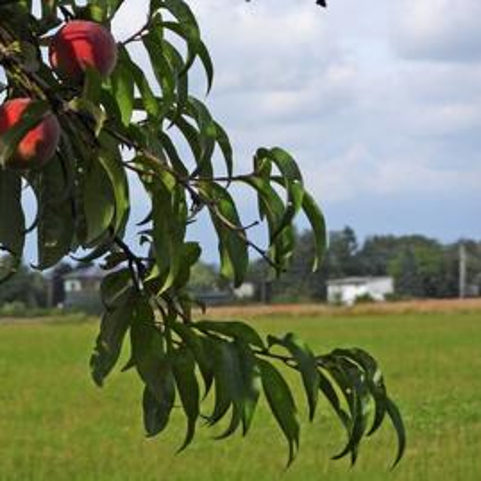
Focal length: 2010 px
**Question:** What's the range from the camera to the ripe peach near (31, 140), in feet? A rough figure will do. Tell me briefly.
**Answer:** 6ft, roughly.

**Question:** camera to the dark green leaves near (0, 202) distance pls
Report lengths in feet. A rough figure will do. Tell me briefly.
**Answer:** Looks like 6ft.

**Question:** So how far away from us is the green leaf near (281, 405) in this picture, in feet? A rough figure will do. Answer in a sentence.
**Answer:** The depth is 7ft.

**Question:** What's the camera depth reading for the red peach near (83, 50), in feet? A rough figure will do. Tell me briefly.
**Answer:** Somewhere near 6ft.

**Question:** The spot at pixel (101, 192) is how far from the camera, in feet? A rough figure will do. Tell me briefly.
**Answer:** 6ft.

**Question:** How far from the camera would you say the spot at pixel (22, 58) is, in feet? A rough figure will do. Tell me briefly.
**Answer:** Maybe 7ft.

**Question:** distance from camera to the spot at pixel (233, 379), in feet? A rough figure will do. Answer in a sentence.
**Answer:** That's 7ft.

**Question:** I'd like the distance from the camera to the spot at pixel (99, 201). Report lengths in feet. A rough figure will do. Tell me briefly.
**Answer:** Estimated at 6ft.

